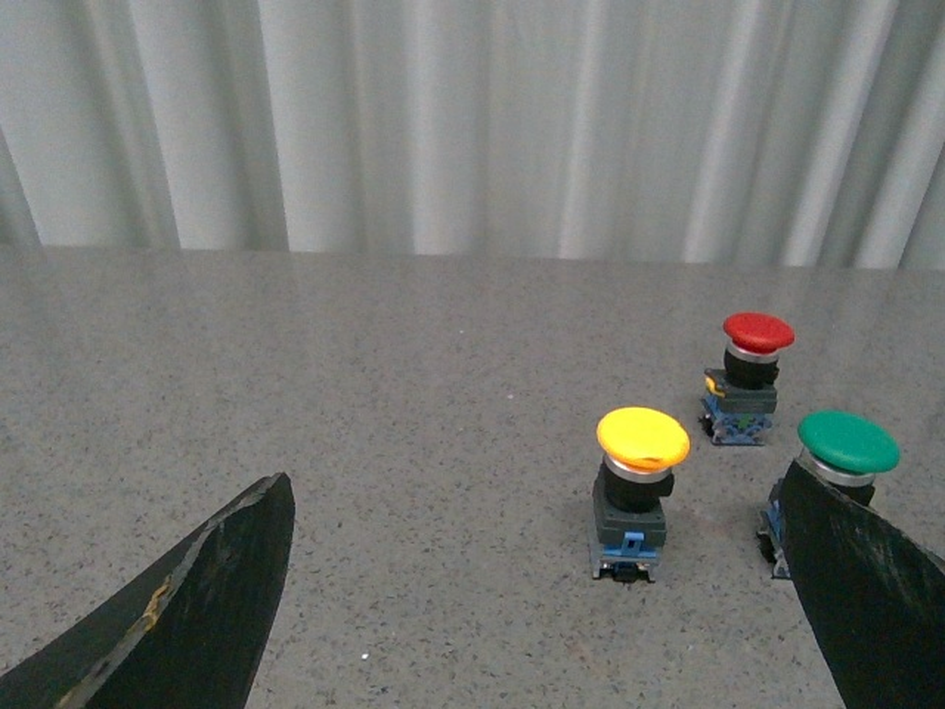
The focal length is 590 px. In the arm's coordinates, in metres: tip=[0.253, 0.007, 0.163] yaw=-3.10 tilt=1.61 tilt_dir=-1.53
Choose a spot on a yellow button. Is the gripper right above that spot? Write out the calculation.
Yellow button: at (644, 439)
Where the gripper would land: below the picture
Gap right in the picture ≈ 0.064 m
Gap up in the picture ≈ 0.122 m
Picture right, in the arm's axes = (cos(yaw), sin(yaw)) = (cos(-3.10), sin(-3.10)) = (-0.999, -0.042)
Picture up, in the arm's axes = (-sin(yaw), cos(yaw)) = (0.042, -0.999)
Move = gap right * picture right + gap up * picture up = 0.064 * (-0.999, -0.042) + 0.122 * (0.042, -0.999) = (-0.059, -0.125) m
New position = tip + move = (0.253, 0.007) + (-0.059, -0.125) = (0.194, -0.118) m
Length of the move = sqrt((-0.059)^2 + (-0.125)^2) = 0.138 m
Lined up (within 0.02 m)? 0.138 >= 0.02, so no
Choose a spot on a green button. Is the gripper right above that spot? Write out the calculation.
Green button: at (848, 442)
Where the gripper would land: below the picture
Gap right in the picture ≈ 0.148 m
Gap up in the picture ≈ 0.119 m
Picture right, in the arm's axes = (cos(yaw), sin(yaw)) = (cos(-3.10), sin(-3.10)) = (-0.999, -0.042)
Picture up, in the arm's axes = (-sin(yaw), cos(yaw)) = (0.042, -0.999)
Move = gap right * picture right + gap up * picture up = 0.148 * (-0.999, -0.042) + 0.119 * (0.042, -0.999) = (-0.143, -0.125) m
New position = tip + move = (0.253, 0.007) + (-0.143, -0.125) = (0.110, -0.118) m
Length of the move = sqrt((-0.143)^2 + (-0.125)^2) = 0.190 m
Lined up (within 0.02 m)? 0.190 >= 0.02, so no
